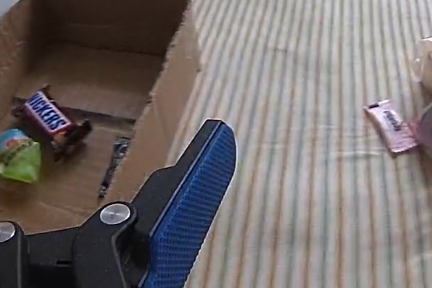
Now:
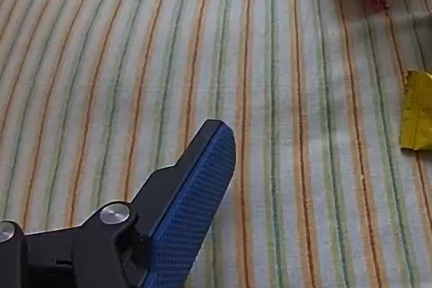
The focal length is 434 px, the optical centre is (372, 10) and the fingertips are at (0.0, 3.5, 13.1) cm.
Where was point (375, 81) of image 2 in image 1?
out of view
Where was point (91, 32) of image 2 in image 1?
[268, 191]
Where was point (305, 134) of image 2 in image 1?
[407, 253]
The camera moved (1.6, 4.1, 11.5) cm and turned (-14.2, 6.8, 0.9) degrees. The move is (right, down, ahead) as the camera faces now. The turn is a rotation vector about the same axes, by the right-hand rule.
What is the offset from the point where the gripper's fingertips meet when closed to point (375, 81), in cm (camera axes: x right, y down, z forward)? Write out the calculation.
Same point in image 1: out of view, so can't triangulate
Depth by eye ~ 15.3 cm
Right of the camera = (x - centre x) * depth / focal length = (375 - 372) * 15.3 / 434 = 0.1 cm
Down from the camera = (y - centre y) * depth / focal length = (81 - 10) * 15.3 / 434 = 2.5 cm
From the fingertips = (right, down, depth) - fingertips = (0.1, 2.5, 15.3) - (0.0, 3.5, 13.1) = (0.1, -1.0, 2.2) cm
Between the fingers? no
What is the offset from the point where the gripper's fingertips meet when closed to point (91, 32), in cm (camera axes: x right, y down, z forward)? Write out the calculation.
Same point in image 1: (268, 191)
Lens distortion: too large to triangulate
Depth by eye ~ 14.3 cm
Right of the camera ~ -10.9 cm
Down from the camera ~ 0.9 cm
From the fingertips = (right, down, depth) - fingertips = (-10.9, 0.9, 14.3) - (0.0, 3.5, 13.1) = (-10.9, -2.6, 1.2) cm
Between the fingers? no
